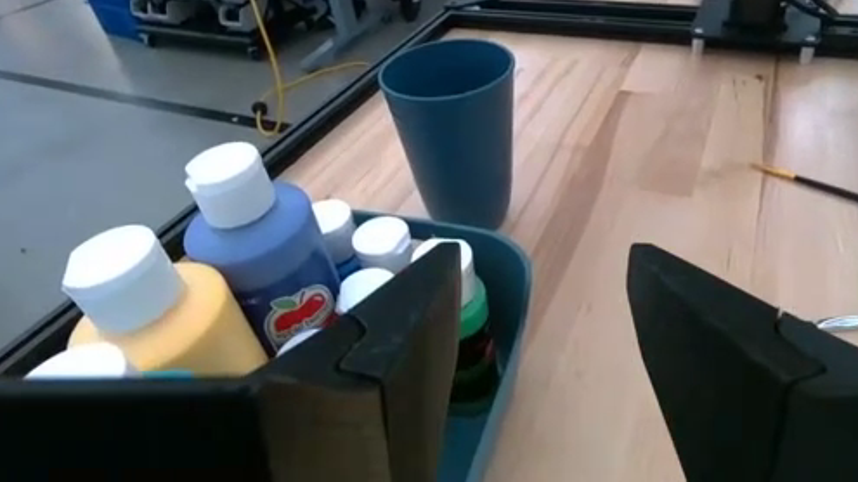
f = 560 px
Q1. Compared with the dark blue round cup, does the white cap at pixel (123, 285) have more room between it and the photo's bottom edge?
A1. no

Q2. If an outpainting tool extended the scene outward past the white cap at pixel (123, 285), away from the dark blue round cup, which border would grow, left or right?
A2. left

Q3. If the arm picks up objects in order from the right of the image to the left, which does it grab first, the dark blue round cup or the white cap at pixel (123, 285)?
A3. the dark blue round cup

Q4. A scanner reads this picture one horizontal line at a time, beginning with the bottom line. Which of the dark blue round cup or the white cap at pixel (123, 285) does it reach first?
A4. the white cap

